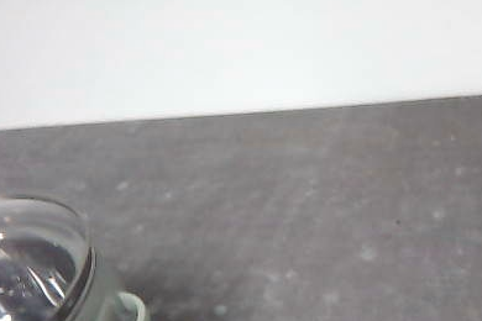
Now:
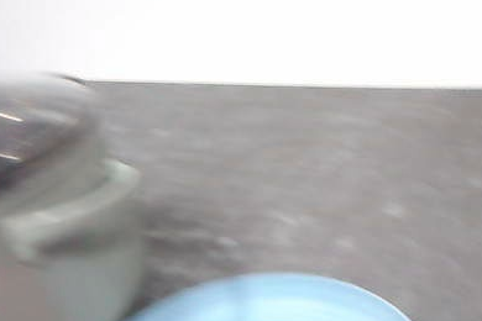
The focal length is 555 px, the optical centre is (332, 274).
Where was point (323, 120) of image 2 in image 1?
[280, 153]
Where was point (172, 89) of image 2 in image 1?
[120, 128]
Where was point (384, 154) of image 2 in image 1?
[347, 190]
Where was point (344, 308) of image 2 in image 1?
out of view
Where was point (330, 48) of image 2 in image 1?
[273, 73]
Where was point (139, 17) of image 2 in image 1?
[73, 60]
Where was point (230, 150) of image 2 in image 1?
[197, 200]
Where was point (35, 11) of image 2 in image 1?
out of view
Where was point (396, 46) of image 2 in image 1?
[337, 65]
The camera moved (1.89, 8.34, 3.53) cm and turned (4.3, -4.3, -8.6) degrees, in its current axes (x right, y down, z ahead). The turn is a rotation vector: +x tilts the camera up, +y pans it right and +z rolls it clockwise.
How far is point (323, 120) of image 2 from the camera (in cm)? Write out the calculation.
Match in image 1: (280, 153)
Lens distortion: small
Corrected for the turn = (280, 153) rotated by (-4.3, 4.3, 8.6) degrees = (337, 193)
Parallax in y = 193 - 120 = 73 px
Pixels from centre = 193 - 274 = -81 px
Depth = (focal length * move down - pixels from centre * move ahead) / parallax = (555 * 8.34 - (-81) * 3.53) / 73 = (4628.7 - (-285.93)) / 73 = 4914.63 / 73 = 67.3 cm
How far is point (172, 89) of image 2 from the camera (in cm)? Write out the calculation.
Match in image 1: (120, 128)
Lens distortion: small
Corrected for the turn = (120, 128) rotated by (-4.3, 4.3, 8.6) degrees = (190, 149)
Parallax in y = 149 - 89 = 60 px
Pixels from centre = 149 - 274 = -125 px
Depth = (focal length * move down - pixels from centre * move ahead) / parallax = (555 * 8.34 - (-125) * 3.53) / 60 = (4628.7 - (-441.25)) / 60 = 5069.95 / 60 = 84.5 cm
